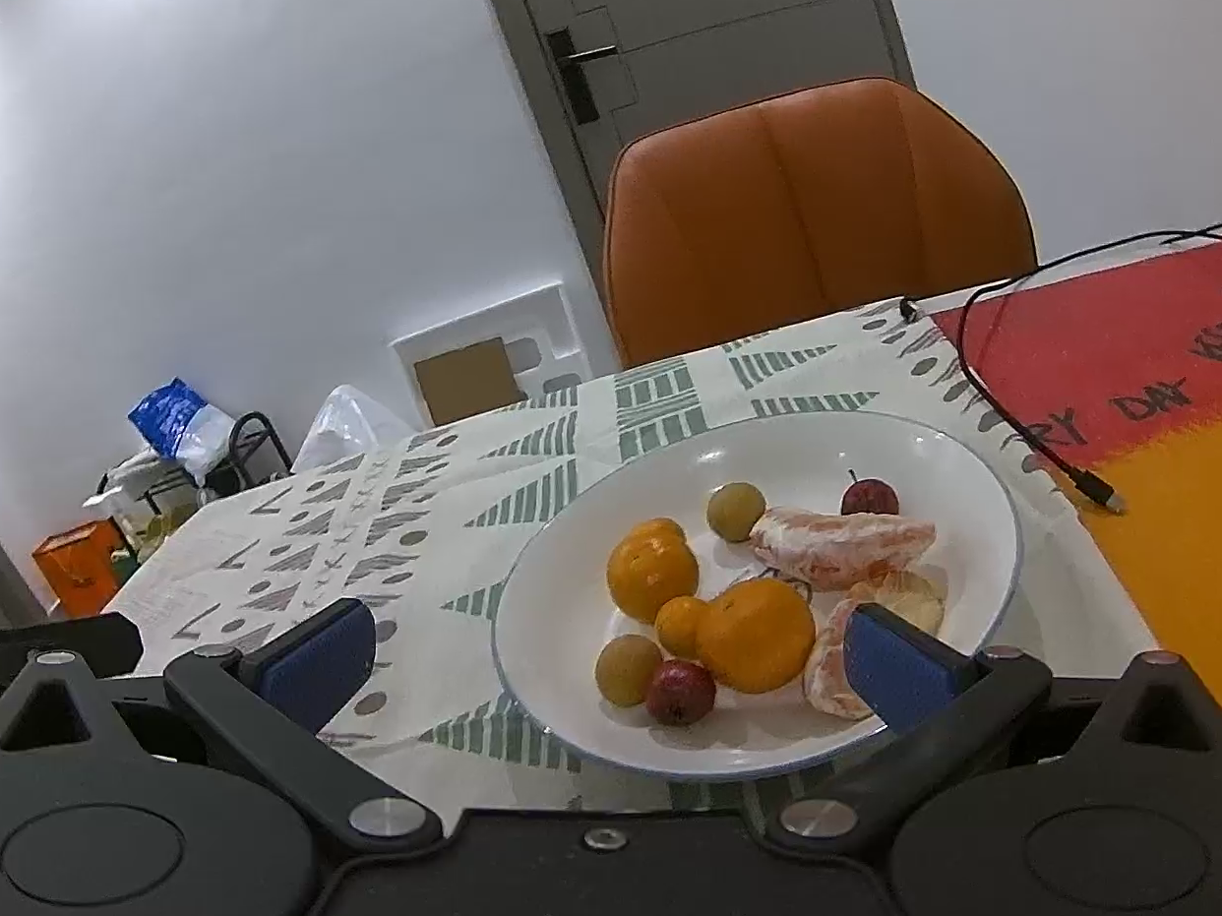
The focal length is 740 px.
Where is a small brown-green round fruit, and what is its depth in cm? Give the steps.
Pixel: (625, 666)
Opposite edges: (610, 703), (640, 635)
Apparent span = sqrt((640 - 610)^2 + (703 - 635)^2) = 74 px
Real span ≈ 2.8 cm
Distance = focal length * real span / apparent span = 740 * 2.8 / 74 = 28.0 cm
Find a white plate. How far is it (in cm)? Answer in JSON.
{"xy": [560, 617], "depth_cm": 30.4}
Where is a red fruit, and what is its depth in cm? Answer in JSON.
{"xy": [680, 698], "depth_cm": 24.1}
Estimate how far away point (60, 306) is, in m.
1.782
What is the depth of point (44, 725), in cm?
6.4
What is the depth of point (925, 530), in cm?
25.2
